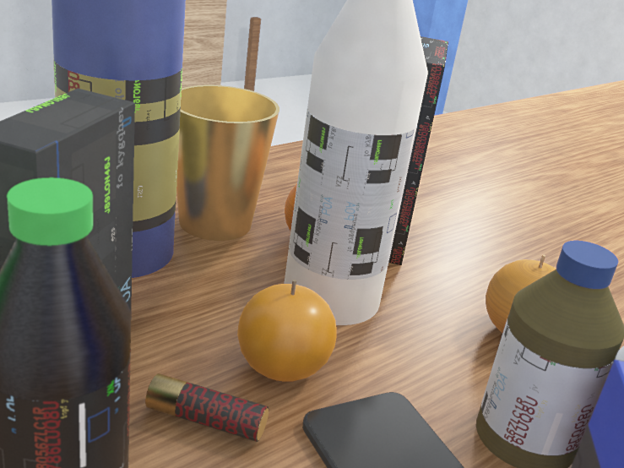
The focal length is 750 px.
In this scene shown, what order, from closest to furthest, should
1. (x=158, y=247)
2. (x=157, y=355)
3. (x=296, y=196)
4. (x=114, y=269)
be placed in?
(x=114, y=269)
(x=157, y=355)
(x=296, y=196)
(x=158, y=247)

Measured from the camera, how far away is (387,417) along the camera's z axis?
0.46 m

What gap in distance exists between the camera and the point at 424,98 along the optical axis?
571 mm

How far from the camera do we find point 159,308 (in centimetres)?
53.9

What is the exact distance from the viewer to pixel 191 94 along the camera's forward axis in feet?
2.09

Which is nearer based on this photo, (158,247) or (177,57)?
(177,57)

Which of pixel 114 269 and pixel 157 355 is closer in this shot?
pixel 114 269

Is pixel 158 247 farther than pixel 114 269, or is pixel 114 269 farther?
pixel 158 247

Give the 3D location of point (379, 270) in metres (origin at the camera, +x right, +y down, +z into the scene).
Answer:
(0.049, 0.027, 0.543)

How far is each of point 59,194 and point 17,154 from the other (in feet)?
0.27

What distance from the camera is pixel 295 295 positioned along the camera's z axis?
1.541ft

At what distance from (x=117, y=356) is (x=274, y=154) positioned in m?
0.54

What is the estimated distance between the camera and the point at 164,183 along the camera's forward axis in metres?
0.55

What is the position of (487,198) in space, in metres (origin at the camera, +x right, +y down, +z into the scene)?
(0.186, -0.038, 0.791)

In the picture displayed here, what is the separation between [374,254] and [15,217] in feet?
0.98

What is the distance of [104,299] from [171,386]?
157 millimetres

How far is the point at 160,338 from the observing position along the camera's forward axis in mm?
509

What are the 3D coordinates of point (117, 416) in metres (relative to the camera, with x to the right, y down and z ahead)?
(-0.082, 0.077, 0.317)

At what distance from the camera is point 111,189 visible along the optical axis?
0.42 metres

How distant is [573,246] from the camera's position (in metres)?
0.41

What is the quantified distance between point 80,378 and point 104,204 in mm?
147

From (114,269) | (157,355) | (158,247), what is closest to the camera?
(114,269)

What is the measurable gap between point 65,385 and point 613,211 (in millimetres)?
670
